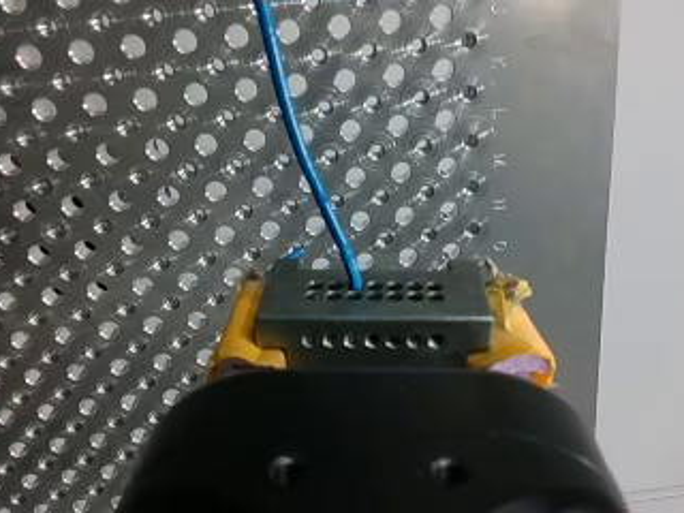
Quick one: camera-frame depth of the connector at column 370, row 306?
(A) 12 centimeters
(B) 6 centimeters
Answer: A
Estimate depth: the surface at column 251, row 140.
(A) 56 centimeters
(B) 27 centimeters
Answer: B
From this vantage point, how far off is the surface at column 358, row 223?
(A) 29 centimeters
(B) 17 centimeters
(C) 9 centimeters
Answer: A
